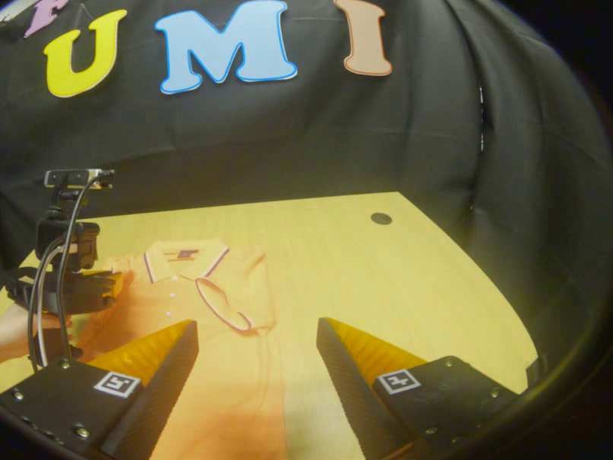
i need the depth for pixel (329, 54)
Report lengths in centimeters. 46.4 centimeters from the camera.
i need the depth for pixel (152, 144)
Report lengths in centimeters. 50.3 centimeters from the camera.
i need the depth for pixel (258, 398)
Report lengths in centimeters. 22.8 centimeters from the camera.
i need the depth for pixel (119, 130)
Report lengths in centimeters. 44.9 centimeters from the camera.
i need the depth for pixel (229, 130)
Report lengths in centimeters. 53.7 centimeters from the camera.
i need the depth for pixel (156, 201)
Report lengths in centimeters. 59.0 centimeters from the camera.
